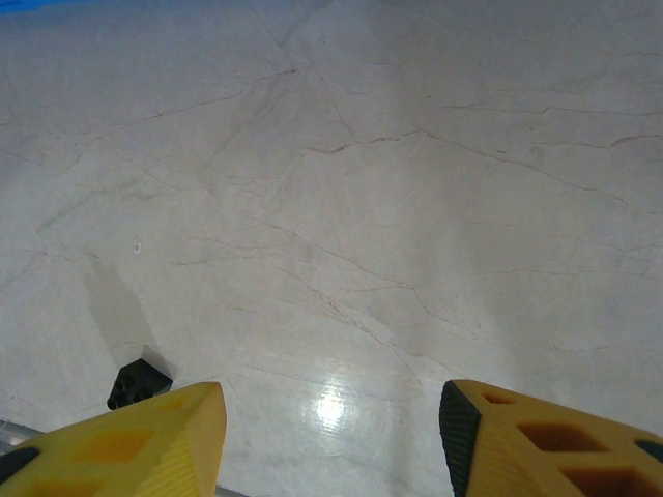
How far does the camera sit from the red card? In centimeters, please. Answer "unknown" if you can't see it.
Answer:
unknown
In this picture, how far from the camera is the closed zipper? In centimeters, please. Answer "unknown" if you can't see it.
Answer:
unknown
